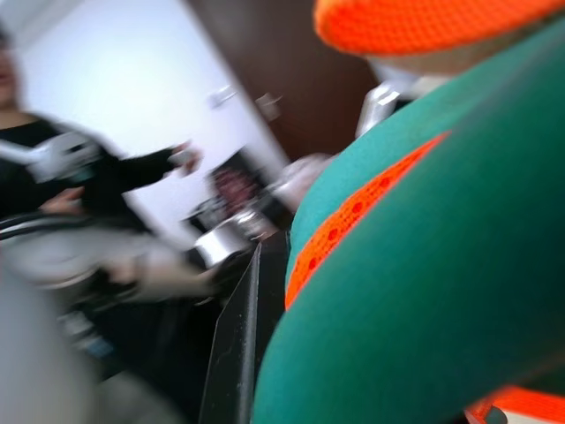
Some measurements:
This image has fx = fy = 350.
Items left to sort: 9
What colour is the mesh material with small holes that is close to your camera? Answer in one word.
Orange
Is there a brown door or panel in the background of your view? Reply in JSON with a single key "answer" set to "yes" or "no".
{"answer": "yes"}
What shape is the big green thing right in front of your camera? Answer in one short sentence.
It is rounded, with a smooth, curved outline.
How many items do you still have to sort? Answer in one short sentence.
There are 9 items left to sort.
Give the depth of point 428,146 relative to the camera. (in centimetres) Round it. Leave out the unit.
7
